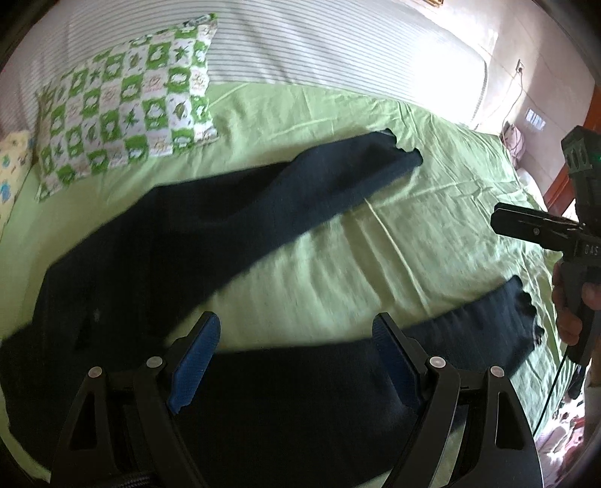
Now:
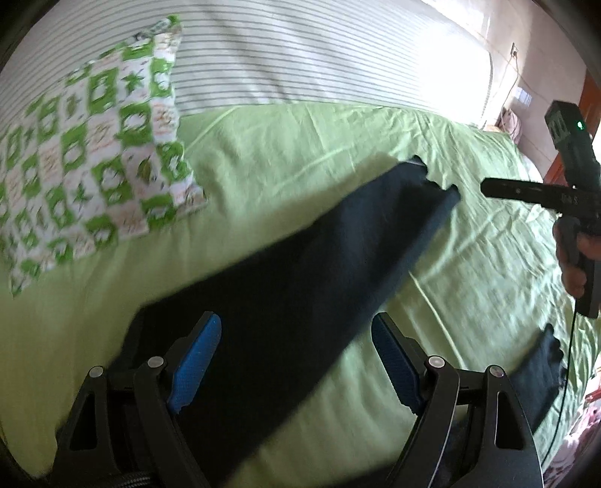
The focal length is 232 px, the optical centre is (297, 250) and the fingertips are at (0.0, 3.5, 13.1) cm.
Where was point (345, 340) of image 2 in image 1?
[301, 229]
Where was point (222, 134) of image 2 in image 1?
[236, 99]
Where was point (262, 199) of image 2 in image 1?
[258, 142]
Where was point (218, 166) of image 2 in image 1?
[231, 118]
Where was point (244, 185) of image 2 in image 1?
[247, 132]
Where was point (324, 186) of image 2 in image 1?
[306, 140]
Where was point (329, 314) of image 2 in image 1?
[291, 209]
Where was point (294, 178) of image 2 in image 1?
[284, 132]
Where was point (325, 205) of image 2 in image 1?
[304, 151]
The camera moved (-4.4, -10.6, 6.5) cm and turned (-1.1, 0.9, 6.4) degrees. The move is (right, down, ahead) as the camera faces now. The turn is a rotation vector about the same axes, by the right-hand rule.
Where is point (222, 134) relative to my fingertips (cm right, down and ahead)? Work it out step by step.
In image 1: (236, 99)
Lens distortion: too large to triangulate
Estimated depth ~ 24.8 cm
Right of the camera ~ -9.2 cm
Down from the camera ~ -14.2 cm
Offset = (right, down, depth) - fingertips = (-9.2, -14.2, 24.8) - (0.0, 3.5, 13.1) = (-9.2, -17.7, 11.7) cm
Would the fingertips close on that exact spot? no
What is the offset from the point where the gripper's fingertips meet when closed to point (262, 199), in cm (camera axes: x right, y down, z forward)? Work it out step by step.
In image 1: (258, 142)
Lens distortion: too large to triangulate
Estimated depth ~ 24.8 cm
Right of the camera ~ -3.8 cm
Down from the camera ~ -5.6 cm
Offset = (right, down, depth) - fingertips = (-3.8, -5.6, 24.8) - (0.0, 3.5, 13.1) = (-3.8, -9.1, 11.7) cm
Would the fingertips close on that exact spot? no
